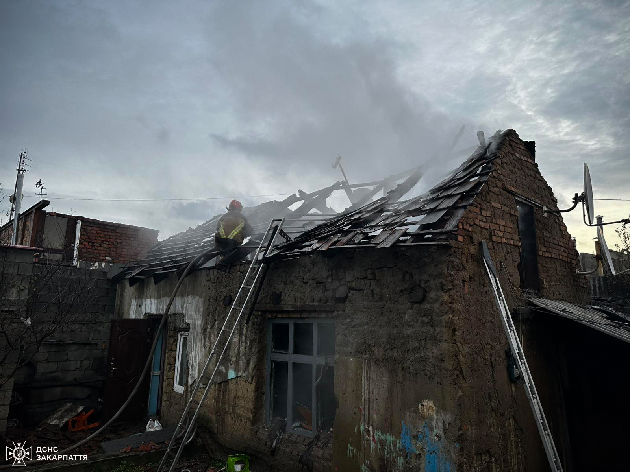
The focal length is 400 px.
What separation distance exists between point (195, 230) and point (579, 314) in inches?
421

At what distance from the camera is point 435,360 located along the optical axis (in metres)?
3.94

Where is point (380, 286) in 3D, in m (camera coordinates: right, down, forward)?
(0.76, 0.59, 4.57)

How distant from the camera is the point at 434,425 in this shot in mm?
3832

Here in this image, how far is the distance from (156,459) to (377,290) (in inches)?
179

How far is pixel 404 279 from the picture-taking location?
14.3ft

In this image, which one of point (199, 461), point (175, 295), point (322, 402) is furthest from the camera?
point (175, 295)

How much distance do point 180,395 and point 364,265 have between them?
5.07m

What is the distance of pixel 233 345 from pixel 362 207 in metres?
3.27

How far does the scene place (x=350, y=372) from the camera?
15.3ft

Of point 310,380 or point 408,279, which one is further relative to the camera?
point 310,380

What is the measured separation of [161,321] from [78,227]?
19.5ft

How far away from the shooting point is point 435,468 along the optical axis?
375 centimetres

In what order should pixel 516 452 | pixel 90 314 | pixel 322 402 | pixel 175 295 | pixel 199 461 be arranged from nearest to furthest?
pixel 516 452 → pixel 322 402 → pixel 199 461 → pixel 175 295 → pixel 90 314

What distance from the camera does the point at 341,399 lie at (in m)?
4.67

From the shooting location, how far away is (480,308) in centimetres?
430

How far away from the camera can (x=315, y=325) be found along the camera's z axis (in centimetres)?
537

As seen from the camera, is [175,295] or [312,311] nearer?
[312,311]

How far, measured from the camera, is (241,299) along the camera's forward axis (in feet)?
21.2

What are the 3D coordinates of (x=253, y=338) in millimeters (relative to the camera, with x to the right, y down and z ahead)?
(-934, 1548, 5988)

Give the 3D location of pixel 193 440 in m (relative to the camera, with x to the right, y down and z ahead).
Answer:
(-2.01, 3.39, 6.55)

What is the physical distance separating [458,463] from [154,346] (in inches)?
213
